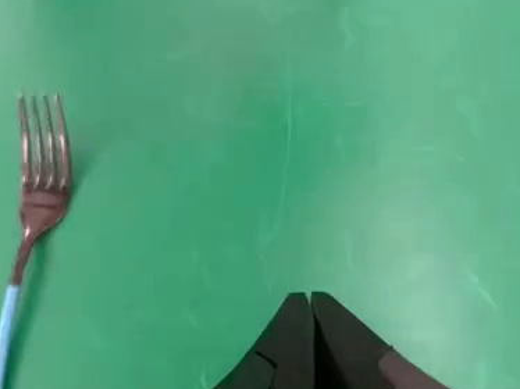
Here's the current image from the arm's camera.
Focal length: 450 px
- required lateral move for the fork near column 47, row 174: Left.
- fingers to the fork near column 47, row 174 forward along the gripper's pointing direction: 129 mm.
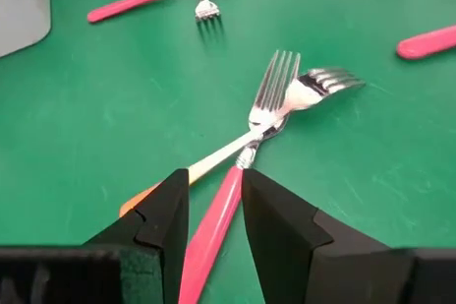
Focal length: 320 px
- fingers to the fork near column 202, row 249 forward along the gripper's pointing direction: 53 mm.
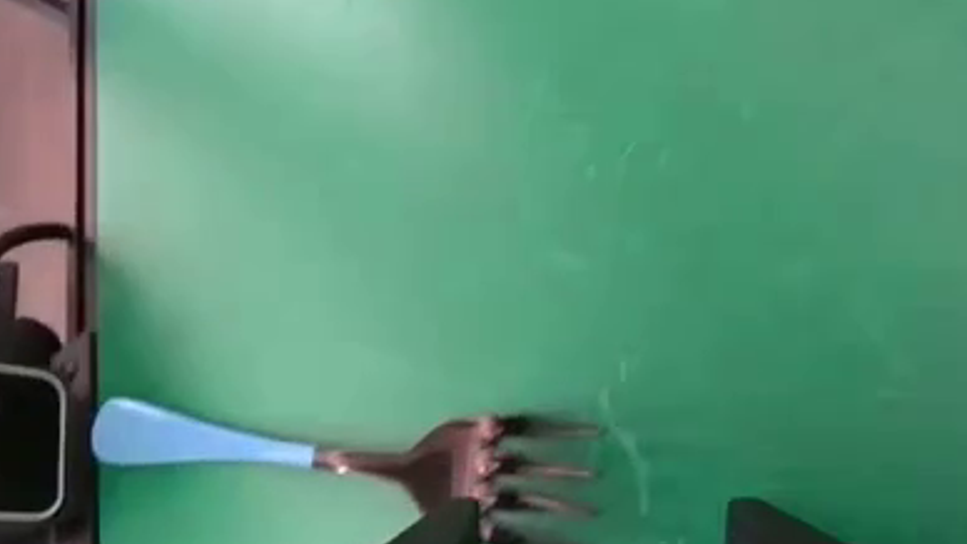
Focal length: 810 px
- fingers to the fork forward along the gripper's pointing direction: 36 mm.
